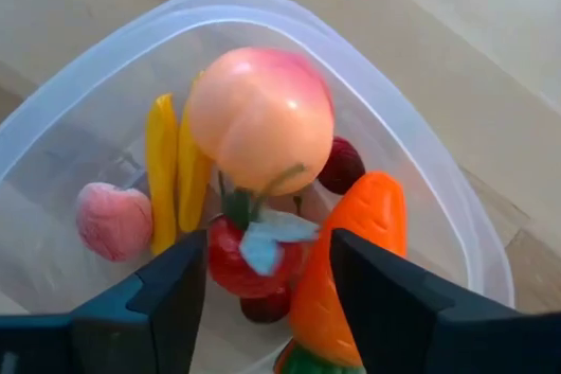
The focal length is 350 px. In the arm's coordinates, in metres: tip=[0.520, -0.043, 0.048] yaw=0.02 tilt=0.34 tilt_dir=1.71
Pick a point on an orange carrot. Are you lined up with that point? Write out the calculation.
Orange carrot: at (322, 295)
Going straight down, the gripper lands at: (266, 234)
Offset right in the image ≈ 0.020 m
Offset up in the image ≈ -0.020 m
Image right, in the arm's axes = (cos(yaw), sin(yaw)) = (cos(0.02), sin(0.02)) = (1.000, 0.020)
Image up, in the arm's axes = (-sin(yaw), cos(yaw)) = (-0.020, 1.000)
Move = offset right × image right + offset up × image up = 0.020 × (1.000, 0.020) + (-0.020) × (-0.020, 1.000) = (0.020, -0.020) m
New position = tip + move = (0.520, -0.043) + (0.020, -0.020) = (0.540, -0.063) m
Length of the move = √(0.020² + (-0.020)²) = 0.028 m
Lined up (within 0.02 m)? 0.028 ≥ 0.02, so no
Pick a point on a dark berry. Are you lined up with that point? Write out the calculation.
Dark berry: at (342, 165)
Going straight down, the gripper lands at: (266, 234)
Offset right in the image ≈ 0.031 m
Offset up in the image ≈ 0.026 m
Image right, in the arm's axes = (cos(yaw), sin(yaw)) = (cos(0.02), sin(0.02)) = (1.000, 0.020)
Image up, in the arm's axes = (-sin(yaw), cos(yaw)) = (-0.020, 1.000)
Move = offset right × image right + offset up × image up = 0.031 × (1.000, 0.020) + 0.026 × (-0.020, 1.000) = (0.030, 0.027) m
New position = tip + move = (0.520, -0.043) + (0.030, 0.027) = (0.550, -0.016) m
Length of the move = √(0.030² + 0.027²) = 0.040 m
Lined up (within 0.02 m)? 0.040 ≥ 0.02, so no
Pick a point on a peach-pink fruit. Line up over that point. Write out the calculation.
Peach-pink fruit: at (259, 113)
Going straight down, the gripper lands at: (266, 234)
Offset right in the image ≈ -0.003 m
Offset up in the image ≈ 0.041 m
Image right, in the arm's axes = (cos(yaw), sin(yaw)) = (cos(0.02), sin(0.02)) = (1.000, 0.020)
Image up, in the arm's axes = (-sin(yaw), cos(yaw)) = (-0.020, 1.000)
Move = offset right × image right + offset up × image up = -0.003 × (1.000, 0.020) + 0.041 × (-0.020, 1.000) = (-0.004, 0.041) m
New position = tip + move = (0.520, -0.043) + (-0.004, 0.041) = (0.516, -0.002) m
Length of the move = √((-0.004)² + 0.041²) = 0.041 m
Already lined up (within 0.02 m)? 0.041 ≥ 0.02, so no
